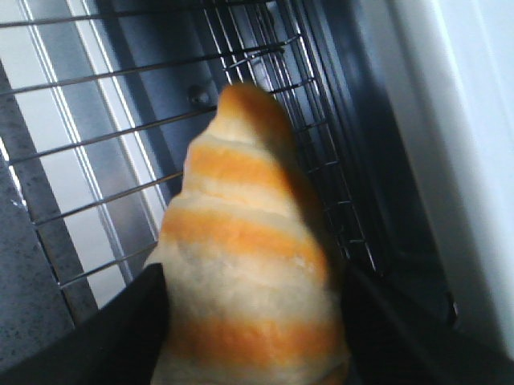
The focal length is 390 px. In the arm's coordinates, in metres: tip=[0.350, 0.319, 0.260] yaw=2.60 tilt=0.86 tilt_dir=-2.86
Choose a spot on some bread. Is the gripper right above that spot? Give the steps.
Bread: at (242, 241)
Spot straight below the gripper: (262, 290)
Error right in the picture ≈ -0.015 m
Error up in the picture ≈ 0.013 m
Picture right, in the arm's axes = (cos(yaw), sin(yaw)) = (cos(2.60), sin(2.60)) = (-0.857, 0.516)
Picture up, in the arm's axes = (-sin(yaw), cos(yaw)) = (-0.516, -0.857)
Move = error right × picture right + error up × picture up = -0.015 × (-0.857, 0.516) + 0.013 × (-0.516, -0.857) = (0.006, -0.019) m
Goal = tip + move = (0.350, 0.319) + (0.006, -0.019) = (0.356, 0.300) m
Distance to move = √(0.006² + (-0.019)²) = 0.01992 m
Lined up (within 0.02 m)? 0.01992 < 0.02, so yes
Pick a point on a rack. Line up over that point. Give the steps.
Rack: at (105, 136)
Spot straight below the gripper: (262, 290)
Error right in the picture ≈ -0.018 m
Error up in the picture ≈ 0.075 m
Picture right, in the arm's axes = (cos(yaw), sin(yaw)) = (cos(2.60), sin(2.60)) = (-0.857, 0.516)
Picture up, in the arm's axes = (-sin(yaw), cos(yaw)) = (-0.516, -0.857)
Move = error right × picture right + error up × picture up = -0.018 × (-0.857, 0.516) + 0.075 × (-0.516, -0.857) = (-0.023, -0.074) m
Goal = tip + move = (0.350, 0.319) + (-0.023, -0.074) = (0.327, 0.245) m
Distance to move = √((-0.023)² + (-0.074)²) = 0.077 m
Lined up to begin with (within 0.02 m)? 0.077 ≥ 0.02, so no
